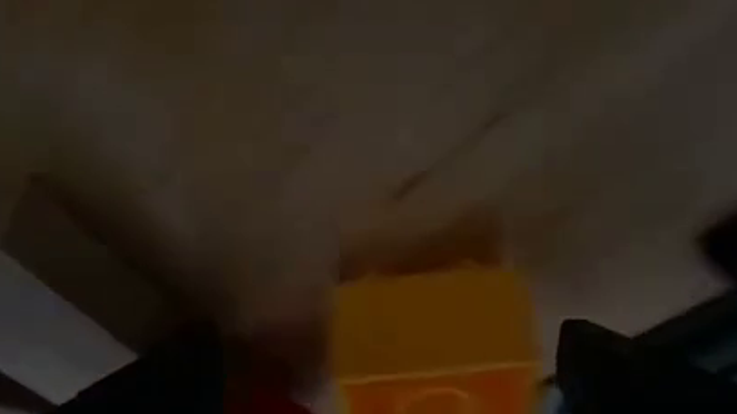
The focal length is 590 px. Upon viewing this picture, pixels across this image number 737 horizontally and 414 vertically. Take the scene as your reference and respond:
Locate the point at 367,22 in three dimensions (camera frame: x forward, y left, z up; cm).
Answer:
(7.4, 0.0, 2.3)

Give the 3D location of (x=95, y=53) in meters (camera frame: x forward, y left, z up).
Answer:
(0.074, 0.035, 0.019)

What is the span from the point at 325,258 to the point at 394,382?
27 millimetres

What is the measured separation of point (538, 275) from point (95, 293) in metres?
0.08

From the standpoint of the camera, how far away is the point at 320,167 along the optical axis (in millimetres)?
90

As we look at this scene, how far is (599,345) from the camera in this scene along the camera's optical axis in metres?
0.09

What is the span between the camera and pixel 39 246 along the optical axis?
3.30 inches

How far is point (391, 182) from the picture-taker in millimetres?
93

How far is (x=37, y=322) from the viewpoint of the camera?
88 mm

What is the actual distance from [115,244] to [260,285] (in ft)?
0.09

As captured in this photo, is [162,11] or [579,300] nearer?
[162,11]

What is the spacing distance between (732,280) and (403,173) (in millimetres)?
64

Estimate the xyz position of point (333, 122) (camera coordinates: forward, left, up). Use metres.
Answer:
(0.084, 0.005, 0.012)

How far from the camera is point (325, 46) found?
2.99 inches

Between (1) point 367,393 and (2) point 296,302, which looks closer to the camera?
(1) point 367,393

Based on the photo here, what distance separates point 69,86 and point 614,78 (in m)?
0.07

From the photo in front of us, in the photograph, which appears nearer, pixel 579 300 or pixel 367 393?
pixel 367 393

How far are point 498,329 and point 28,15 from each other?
0.07 meters

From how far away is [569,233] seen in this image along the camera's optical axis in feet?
0.34

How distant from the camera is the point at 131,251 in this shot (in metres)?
0.10

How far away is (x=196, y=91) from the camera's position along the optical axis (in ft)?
0.26
